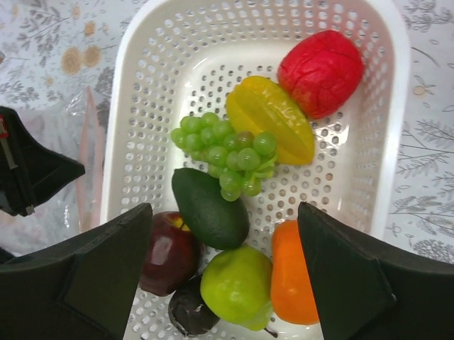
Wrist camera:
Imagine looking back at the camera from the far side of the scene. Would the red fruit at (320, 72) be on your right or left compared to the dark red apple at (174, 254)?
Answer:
Left
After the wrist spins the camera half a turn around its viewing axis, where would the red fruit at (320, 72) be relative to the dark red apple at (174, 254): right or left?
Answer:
Left
